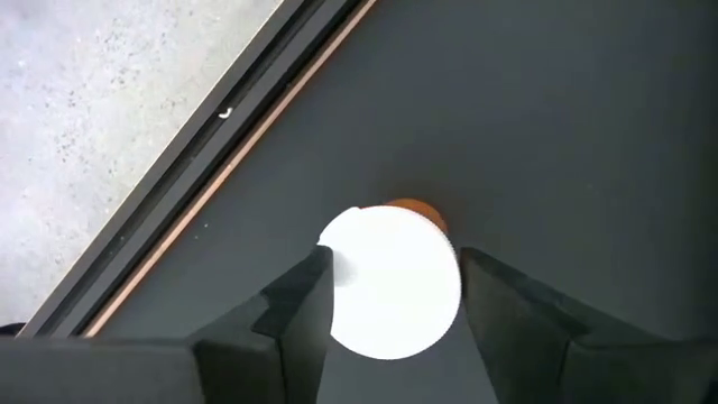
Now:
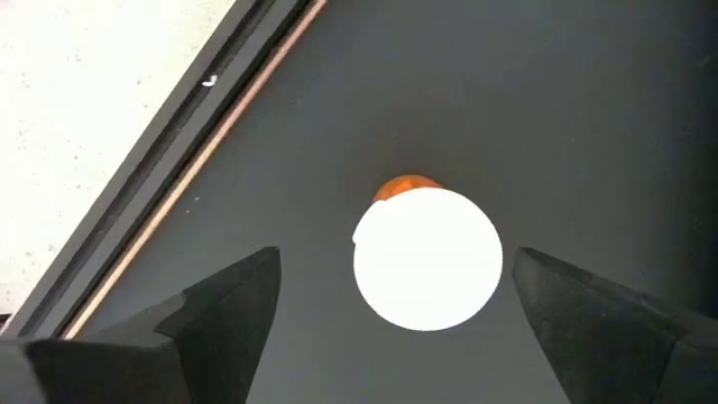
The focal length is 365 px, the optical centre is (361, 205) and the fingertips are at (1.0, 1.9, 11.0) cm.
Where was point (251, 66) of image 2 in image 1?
[267, 98]
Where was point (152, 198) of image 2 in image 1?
[162, 222]
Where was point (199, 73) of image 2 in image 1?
[214, 105]
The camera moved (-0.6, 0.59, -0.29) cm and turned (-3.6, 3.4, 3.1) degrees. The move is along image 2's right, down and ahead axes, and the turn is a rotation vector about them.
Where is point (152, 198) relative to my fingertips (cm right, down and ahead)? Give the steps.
In image 1: (162, 222)
Lens distortion: small
With the camera's turn undone = (162, 222) rotated by (3.6, -3.4, -3.1) degrees = (134, 211)
Shift in x = 134 - 152 = -18 px
Pixels from centre = 134 - 361 = -227 px
Depth = (focal length · move right - pixels from centre · move ahead) / shift = (365 · (-0.6) - (-227) · (-0.29)) / (-18) = (-219 - 65.83) / (-18) = -284.83 / (-18) = 15.8 cm
Right of the camera ≈ -9.2 cm
Down from the camera ≈ -0.3 cm
Offset = (right, down, depth) - fingertips = (-9.2, -0.3, 15.8) - (1.0, 1.9, 11.0) = (-10.2, -2.2, 4.8) cm
Between the fingers? no
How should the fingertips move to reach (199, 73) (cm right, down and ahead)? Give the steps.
In image 1: (214, 105)
Lens distortion: small
With the camera's turn undone = (214, 105) rotated by (3.6, -3.4, -3.1) degrees = (179, 86)
Shift in x = 179 - 199 = -20 px
Pixels from centre = 179 - 361 = -182 px
Depth = (focal length · move right - pixels from centre · move ahead) / shift = (365 · (-0.6) - (-182) · (-0.29)) / (-20) = (-219 - 52.78) / (-20) = -271.78 / (-20) = 13.6 cm
Right of the camera = (x - centre x) · depth / focal length = (199 - 361) · 13.6 / 365 = -6.0 cm
Down from the camera = (y - centre y) · depth / focal length = (73 - 205) · 13.6 / 365 = -4.9 cm
Offset = (right, down, depth) - fingertips = (-6.0, -4.9, 13.6) - (1.0, 1.9, 11.0) = (-7.0, -6.8, 2.6) cm
Between the fingers? no
